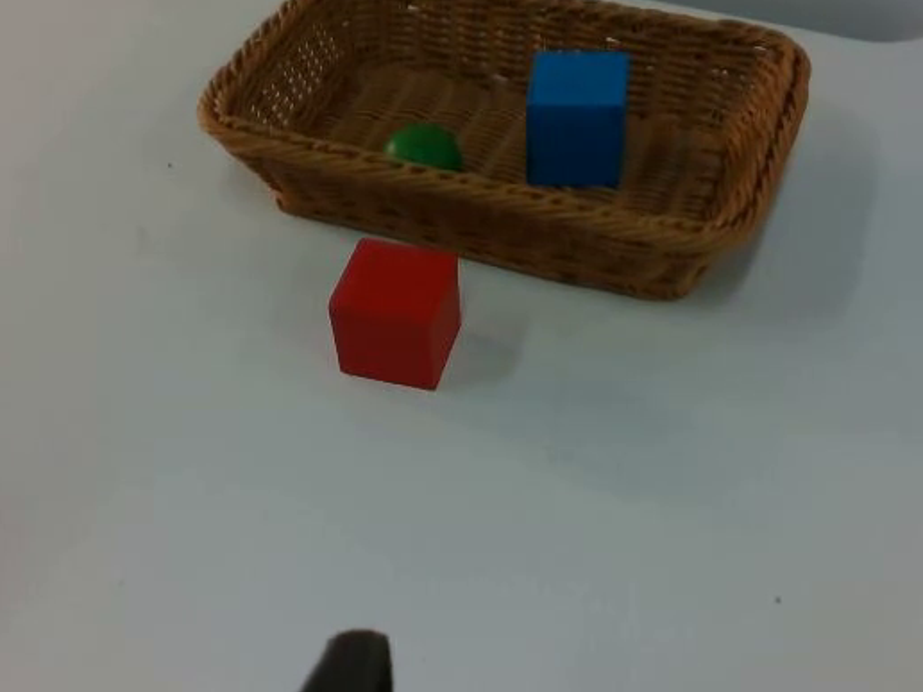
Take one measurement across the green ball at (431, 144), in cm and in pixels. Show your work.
Physical size ≈ 3.5 cm
Opposite edges: (392, 136), (459, 151)
Size in the image = √((459 − 392)² + (151 − 136)²) = 69 px
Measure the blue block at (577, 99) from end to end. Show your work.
Physical size ≈ 6.8 cm
Opposite edges: (576, 184), (579, 51)
Size in the image = √((579 − 576)² + (184 − 51)²) = 133 px
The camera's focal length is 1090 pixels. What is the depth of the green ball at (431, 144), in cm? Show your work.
Depth = focal length × physical size ÷ size in the image = 1090 × 3.5 ÷ 69 = 55.3 cm
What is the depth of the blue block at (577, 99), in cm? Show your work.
Depth = focal length × physical size ÷ size in the image = 1090 × 6.8 ÷ 133 = 55.7 cm
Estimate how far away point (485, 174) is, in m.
0.608
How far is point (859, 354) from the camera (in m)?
0.524
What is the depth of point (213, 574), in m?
0.461
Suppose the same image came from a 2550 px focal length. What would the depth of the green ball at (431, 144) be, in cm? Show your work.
Depth = focal length × physical size ÷ size in the image = 2550 × 3.5 ÷ 69 = 129.3 cm
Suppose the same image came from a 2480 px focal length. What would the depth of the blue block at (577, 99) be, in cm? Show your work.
Depth = focal length × physical size ÷ size in the image = 2480 × 6.8 ÷ 133 = 126.8 cm
